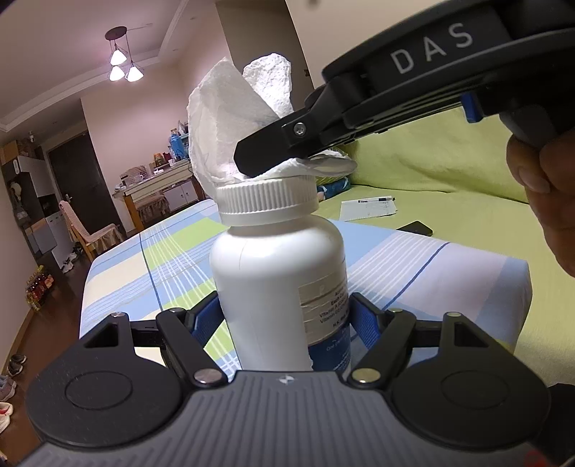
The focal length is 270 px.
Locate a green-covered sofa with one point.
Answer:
(449, 180)

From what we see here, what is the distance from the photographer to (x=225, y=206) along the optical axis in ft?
0.358

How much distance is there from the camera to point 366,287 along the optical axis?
0.254m

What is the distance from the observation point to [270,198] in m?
0.104

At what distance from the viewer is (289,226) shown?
0.354ft

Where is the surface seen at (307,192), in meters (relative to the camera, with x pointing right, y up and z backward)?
(0.007, 0.017, -0.108)

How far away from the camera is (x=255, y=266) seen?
4.10 inches

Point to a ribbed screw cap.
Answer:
(268,201)

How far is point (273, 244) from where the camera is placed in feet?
0.345

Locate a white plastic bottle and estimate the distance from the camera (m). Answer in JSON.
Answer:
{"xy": [277, 284], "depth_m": 0.104}

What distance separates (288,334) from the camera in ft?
0.363

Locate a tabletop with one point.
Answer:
(413, 259)

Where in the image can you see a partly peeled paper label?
(323, 309)

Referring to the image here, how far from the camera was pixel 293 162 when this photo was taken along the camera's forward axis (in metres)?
0.104

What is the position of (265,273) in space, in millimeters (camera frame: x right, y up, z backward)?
(-9, -15, -104)
